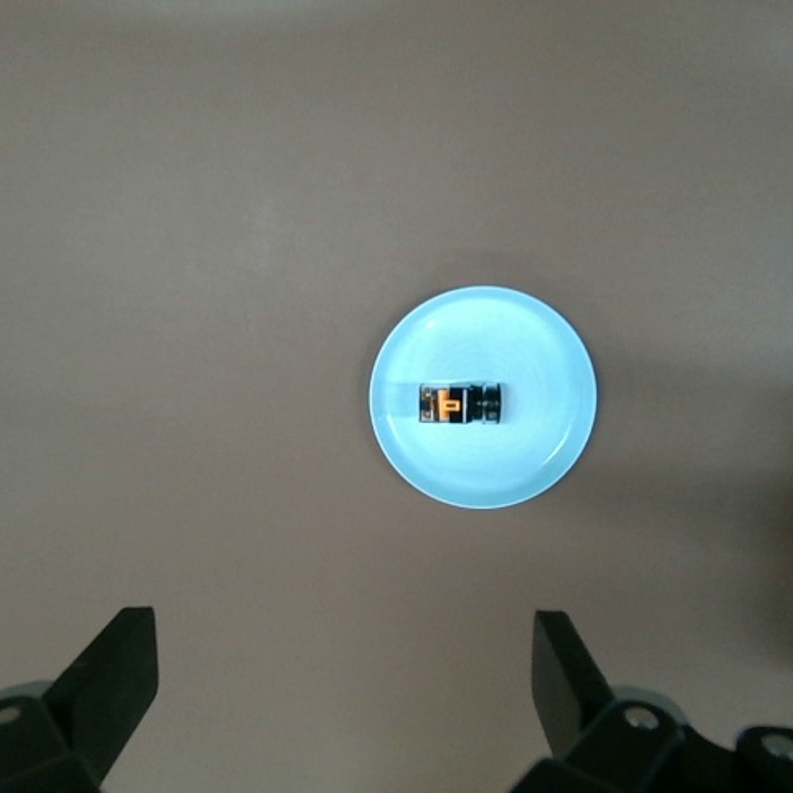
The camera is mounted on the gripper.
1. is the light blue plate near (473, 334) over 0.4 metres wide
Answer yes or no.
no
